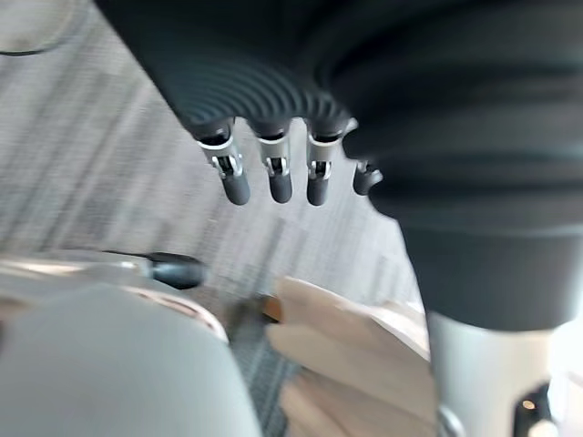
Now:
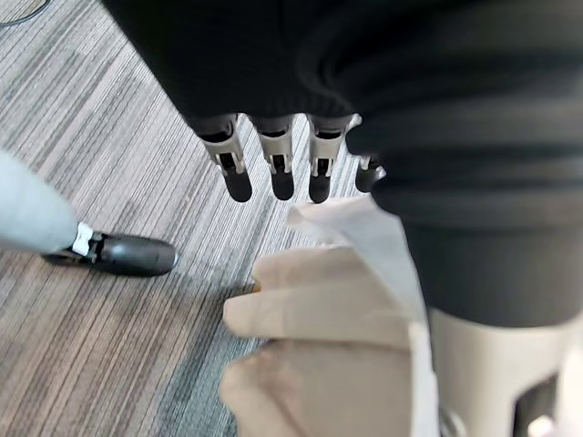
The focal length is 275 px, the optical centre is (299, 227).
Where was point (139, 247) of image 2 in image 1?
[177, 265]
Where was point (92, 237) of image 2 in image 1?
[141, 262]
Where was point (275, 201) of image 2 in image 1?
[285, 222]
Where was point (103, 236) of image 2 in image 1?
[147, 258]
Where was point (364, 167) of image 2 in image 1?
on the gripper
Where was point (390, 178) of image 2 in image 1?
on the gripper
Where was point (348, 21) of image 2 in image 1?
on the gripper
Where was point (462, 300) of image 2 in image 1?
on the gripper
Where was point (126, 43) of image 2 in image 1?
hidden
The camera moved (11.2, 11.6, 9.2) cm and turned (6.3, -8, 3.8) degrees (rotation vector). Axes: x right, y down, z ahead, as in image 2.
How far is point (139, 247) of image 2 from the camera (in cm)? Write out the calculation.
In image 1: (177, 265)
Lens distortion: small
Corrected for the turn = (177, 265) rotated by (-6.3, 8, -3.8) degrees = (222, 300)
Shift in x = 222 - 139 = 83 px
Pixels from centre = 222 - 299 = -77 px
Depth = (focal length * move right - pixels from centre * move ahead) / shift = (275 * 11.2 - (-77) * 9.2) / 83 = (3080 - (-708.4)) / 83 = 3788.4 / 83 = 45.6 cm
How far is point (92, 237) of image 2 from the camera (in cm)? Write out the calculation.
In image 1: (141, 262)
Lens distortion: small
Corrected for the turn = (141, 262) rotated by (-6.3, 8, -3.8) degrees = (189, 299)
Shift in x = 189 - 92 = 97 px
Pixels from centre = 189 - 299 = -110 px
Depth = (focal length * move right - pixels from centre * move ahead) / shift = (275 * 11.2 - (-110) * 9.2) / 97 = (3080 - (-1012)) / 97 = 4092 / 97 = 42.2 cm
